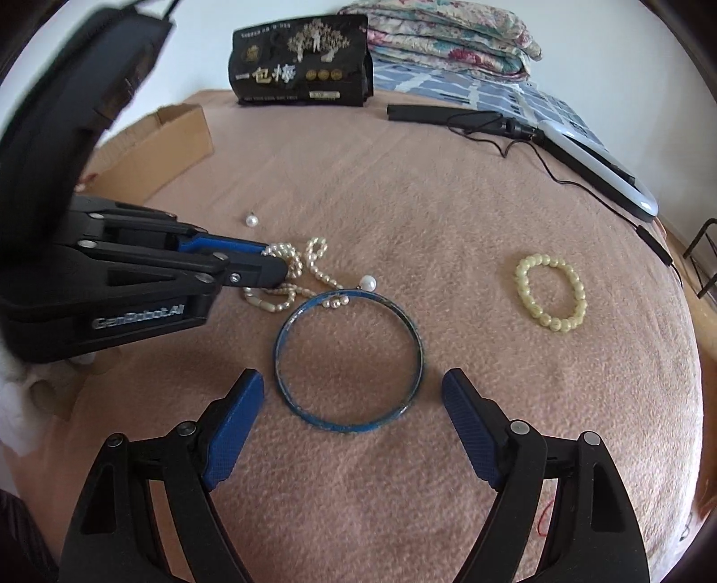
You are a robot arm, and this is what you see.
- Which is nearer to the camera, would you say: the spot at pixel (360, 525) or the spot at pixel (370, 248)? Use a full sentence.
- Measured from the camera, the closer of the spot at pixel (360, 525) and the spot at pixel (370, 248) is the spot at pixel (360, 525).
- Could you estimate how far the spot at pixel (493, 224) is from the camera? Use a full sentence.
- The spot at pixel (493, 224) lies at roughly 0.18 m from the camera.
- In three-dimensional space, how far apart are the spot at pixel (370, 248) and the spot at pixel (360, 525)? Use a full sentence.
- distance from the spot at pixel (370, 248) to the spot at pixel (360, 525) is roughly 0.15 m
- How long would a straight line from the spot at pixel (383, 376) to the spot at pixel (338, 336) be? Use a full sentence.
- The segment joining the spot at pixel (383, 376) and the spot at pixel (338, 336) has a length of 0.03 m.
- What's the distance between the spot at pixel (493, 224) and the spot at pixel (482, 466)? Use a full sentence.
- The vector from the spot at pixel (493, 224) to the spot at pixel (482, 466) has a length of 0.17 m.
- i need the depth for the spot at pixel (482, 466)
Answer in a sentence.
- The camera's distance to the spot at pixel (482, 466) comes out to 0.07 m.
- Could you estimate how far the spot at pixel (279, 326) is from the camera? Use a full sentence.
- The spot at pixel (279, 326) is at a depth of 0.14 m.
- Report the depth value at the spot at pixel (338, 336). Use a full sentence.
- Measured from the camera, the spot at pixel (338, 336) is 0.13 m away.
